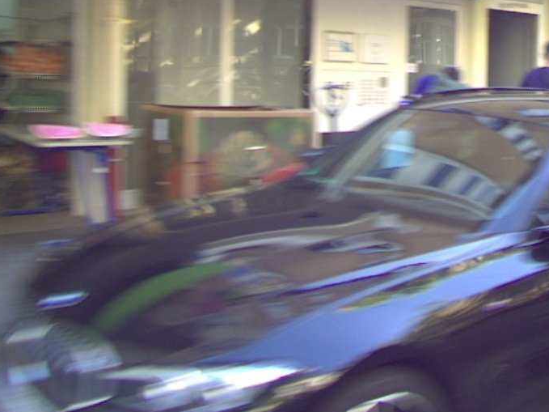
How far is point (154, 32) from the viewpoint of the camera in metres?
9.12

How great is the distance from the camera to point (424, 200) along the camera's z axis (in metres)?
4.79

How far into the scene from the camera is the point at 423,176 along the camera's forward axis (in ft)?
15.2

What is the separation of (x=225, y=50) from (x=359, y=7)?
5.58ft

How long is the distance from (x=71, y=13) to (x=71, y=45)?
292mm

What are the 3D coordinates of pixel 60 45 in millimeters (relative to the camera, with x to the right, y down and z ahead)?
(-1910, -1406, 7468)

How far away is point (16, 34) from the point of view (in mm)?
7227

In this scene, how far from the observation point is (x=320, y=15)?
327 inches

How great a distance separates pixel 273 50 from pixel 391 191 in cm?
564

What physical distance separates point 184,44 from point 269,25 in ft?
3.71

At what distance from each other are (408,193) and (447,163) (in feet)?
1.09

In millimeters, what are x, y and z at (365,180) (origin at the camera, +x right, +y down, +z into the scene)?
(499, -128, 4328)

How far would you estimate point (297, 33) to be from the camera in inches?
390

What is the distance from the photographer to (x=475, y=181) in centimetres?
457

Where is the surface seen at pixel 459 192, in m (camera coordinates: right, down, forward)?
(1.10, -0.07, 4.69)

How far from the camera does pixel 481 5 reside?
9.37 m

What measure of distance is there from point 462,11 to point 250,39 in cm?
259

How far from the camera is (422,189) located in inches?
184
